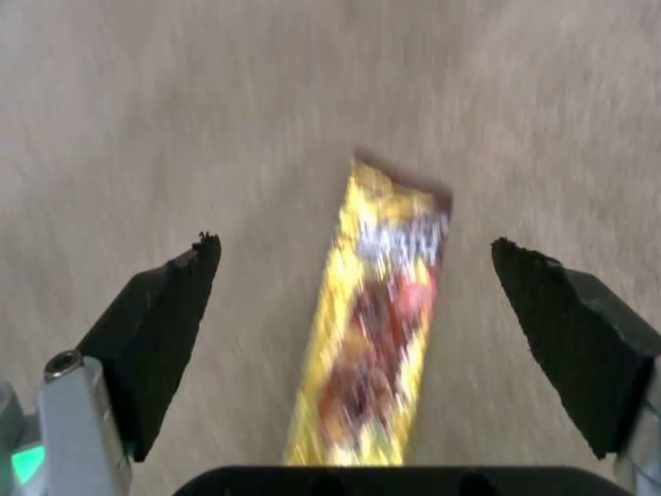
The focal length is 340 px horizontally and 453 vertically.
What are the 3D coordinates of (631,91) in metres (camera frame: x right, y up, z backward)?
(0.237, 0.094, -0.262)

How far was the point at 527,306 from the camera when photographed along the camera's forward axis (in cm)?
10.6

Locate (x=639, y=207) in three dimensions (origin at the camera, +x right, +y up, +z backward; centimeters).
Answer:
(22.3, 2.3, -24.0)

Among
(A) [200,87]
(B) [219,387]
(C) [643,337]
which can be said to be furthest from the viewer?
(A) [200,87]

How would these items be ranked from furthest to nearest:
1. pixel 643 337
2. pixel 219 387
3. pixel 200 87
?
pixel 200 87 → pixel 219 387 → pixel 643 337

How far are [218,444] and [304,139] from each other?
167 mm

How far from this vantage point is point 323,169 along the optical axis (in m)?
0.246

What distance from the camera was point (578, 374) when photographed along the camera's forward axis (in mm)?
87

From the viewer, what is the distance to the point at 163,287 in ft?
0.291

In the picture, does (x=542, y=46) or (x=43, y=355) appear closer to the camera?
(x=43, y=355)

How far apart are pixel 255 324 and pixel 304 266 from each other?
43mm

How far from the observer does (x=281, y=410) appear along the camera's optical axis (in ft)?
0.684

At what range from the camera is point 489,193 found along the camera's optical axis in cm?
24.3

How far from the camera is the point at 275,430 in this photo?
206mm

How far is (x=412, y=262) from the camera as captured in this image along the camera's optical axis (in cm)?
22.0

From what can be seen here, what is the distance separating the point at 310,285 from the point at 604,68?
0.270m

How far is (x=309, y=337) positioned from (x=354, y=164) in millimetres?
99

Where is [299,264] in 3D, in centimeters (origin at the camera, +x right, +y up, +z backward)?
(-2.1, -0.8, -23.0)

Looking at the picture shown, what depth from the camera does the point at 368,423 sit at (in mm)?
195

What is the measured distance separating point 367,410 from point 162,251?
0.523 ft

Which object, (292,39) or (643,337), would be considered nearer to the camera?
(643,337)
